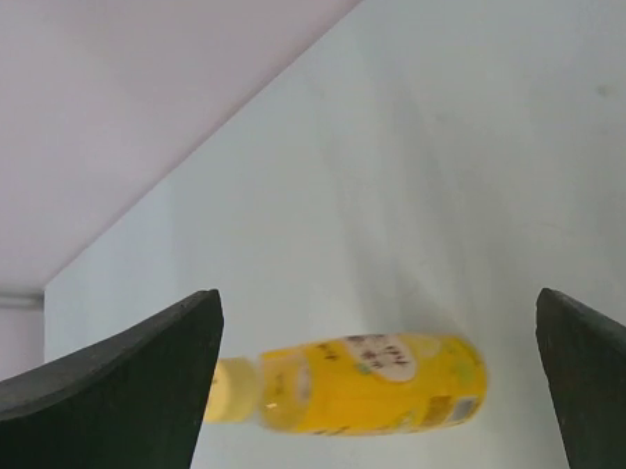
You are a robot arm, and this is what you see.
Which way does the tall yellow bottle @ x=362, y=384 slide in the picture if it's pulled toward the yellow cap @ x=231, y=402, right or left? left
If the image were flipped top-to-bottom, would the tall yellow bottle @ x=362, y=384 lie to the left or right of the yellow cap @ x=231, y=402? right
